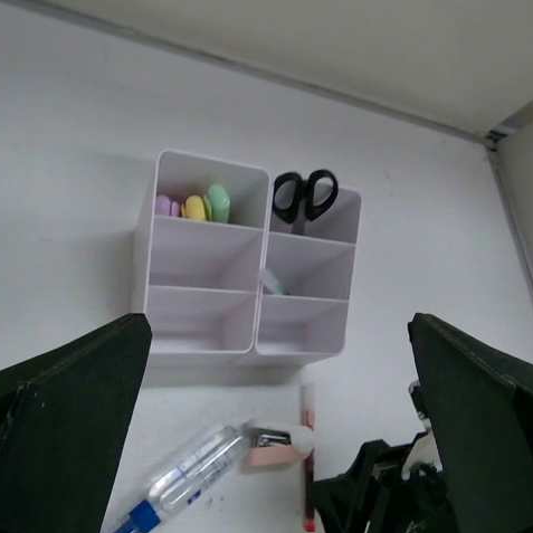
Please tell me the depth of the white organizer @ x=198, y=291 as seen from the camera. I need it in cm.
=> 35.4 cm
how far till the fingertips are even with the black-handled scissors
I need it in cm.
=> 22.6 cm
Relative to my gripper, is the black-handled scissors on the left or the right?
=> Right
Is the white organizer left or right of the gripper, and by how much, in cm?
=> 7.4 cm left
